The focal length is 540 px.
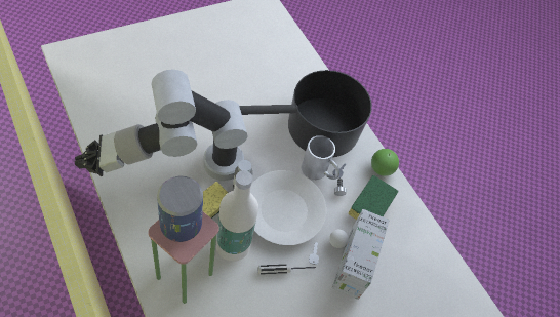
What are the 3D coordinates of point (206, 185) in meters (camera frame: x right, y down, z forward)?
(-0.174, 0.063, 1.289)

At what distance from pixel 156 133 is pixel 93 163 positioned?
0.150 metres

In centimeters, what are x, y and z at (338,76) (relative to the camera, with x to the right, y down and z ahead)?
(15.5, -21.5, 139.8)

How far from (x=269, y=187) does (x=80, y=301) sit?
68.2 cm

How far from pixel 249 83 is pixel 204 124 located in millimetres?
391

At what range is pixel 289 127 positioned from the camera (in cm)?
139.5

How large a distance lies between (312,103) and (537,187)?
4.428 feet

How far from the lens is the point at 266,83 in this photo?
1483 mm

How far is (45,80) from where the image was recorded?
2.244 metres

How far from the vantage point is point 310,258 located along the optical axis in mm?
1223

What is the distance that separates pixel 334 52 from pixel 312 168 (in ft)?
4.533

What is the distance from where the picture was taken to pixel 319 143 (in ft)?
4.308

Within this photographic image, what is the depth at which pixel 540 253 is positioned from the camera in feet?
6.966

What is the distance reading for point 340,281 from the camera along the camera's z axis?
1151mm

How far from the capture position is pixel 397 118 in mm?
2395

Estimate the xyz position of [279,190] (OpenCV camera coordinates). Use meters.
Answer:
(-0.001, 0.077, 1.304)

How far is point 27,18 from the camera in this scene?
2.409 m

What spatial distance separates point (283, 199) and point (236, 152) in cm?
16.0
